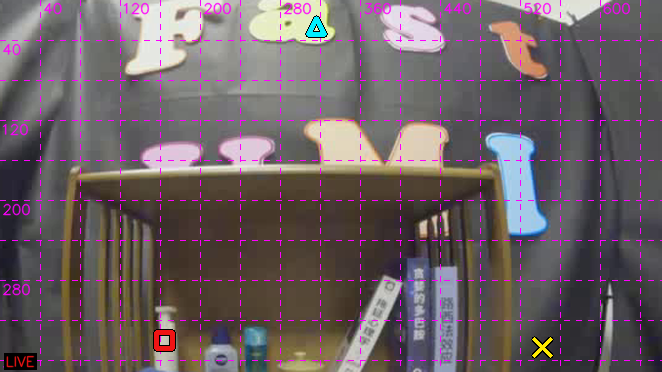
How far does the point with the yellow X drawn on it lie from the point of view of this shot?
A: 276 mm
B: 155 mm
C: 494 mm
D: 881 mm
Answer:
D
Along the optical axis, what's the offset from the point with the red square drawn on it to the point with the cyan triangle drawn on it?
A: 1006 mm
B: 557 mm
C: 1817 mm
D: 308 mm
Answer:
B
